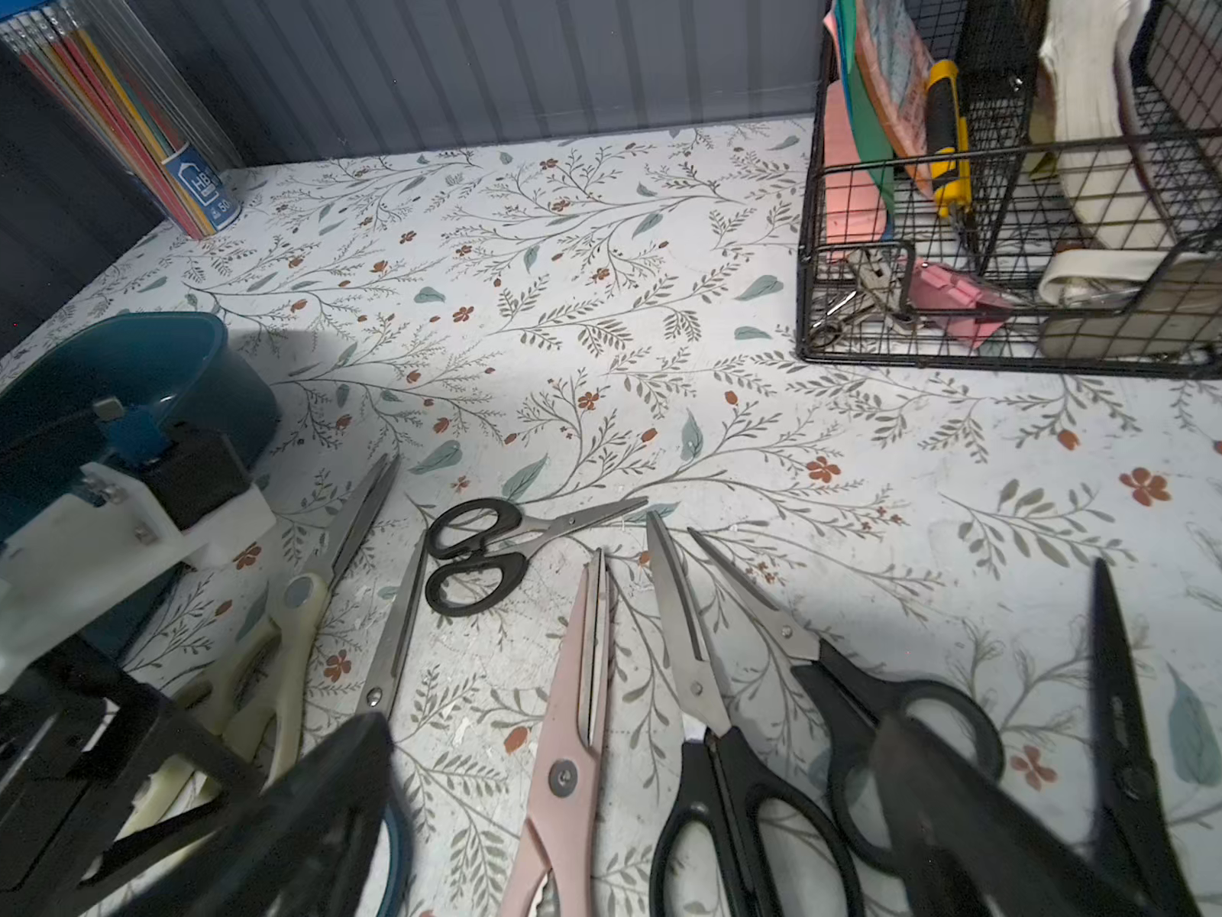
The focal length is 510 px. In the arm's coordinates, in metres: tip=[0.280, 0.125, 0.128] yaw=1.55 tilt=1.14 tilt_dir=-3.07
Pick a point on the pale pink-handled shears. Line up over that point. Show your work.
Pale pink-handled shears: pixel (562, 779)
Where the gripper would land: (706, 811)
Error right in the picture ≈ -0.056 m
Error up in the picture ≈ 0.011 m
Picture right, in the arm's axes = (cos(yaw), sin(yaw)) = (cos(1.55), sin(1.55)) = (0.021, 1.000)
Picture up, in the arm's axes = (-sin(yaw), cos(yaw)) = (-1.000, 0.021)
Move = error right · picture right + error up · picture up = -0.056 · (0.021, 1.000) + 0.011 · (-1.000, 0.021) = (-0.012, -0.056) m
Goal = tip + move = (0.280, 0.125) + (-0.012, -0.056) = (0.268, 0.069) m
Distance to move = √((-0.012)² + (-0.056)²) = 0.057 m
Lined up before moving (within 0.02 m)? 0.057 ≥ 0.02, so no
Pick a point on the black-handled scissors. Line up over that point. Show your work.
Black-handled scissors: pixel (728, 771)
Where the gripper would land: (706, 811)
Error right in the picture ≈ 0.009 m
Error up in the picture ≈ 0.012 m
Picture right, in the arm's axes = (cos(yaw), sin(yaw)) = (cos(1.55), sin(1.55)) = (0.021, 1.000)
Picture up, in the arm's axes = (-sin(yaw), cos(yaw)) = (-1.000, 0.021)
Move = error right · picture right + error up · picture up = 0.009 · (0.021, 1.000) + 0.012 · (-1.000, 0.021) = (-0.012, 0.009) m
Goal = tip + move = (0.280, 0.125) + (-0.012, 0.009) = (0.268, 0.134) m
Distance to move = √((-0.012)² + 0.009²) = 0.015 m
Lined up before moving (within 0.02 m)? 0.015 < 0.02, so yes
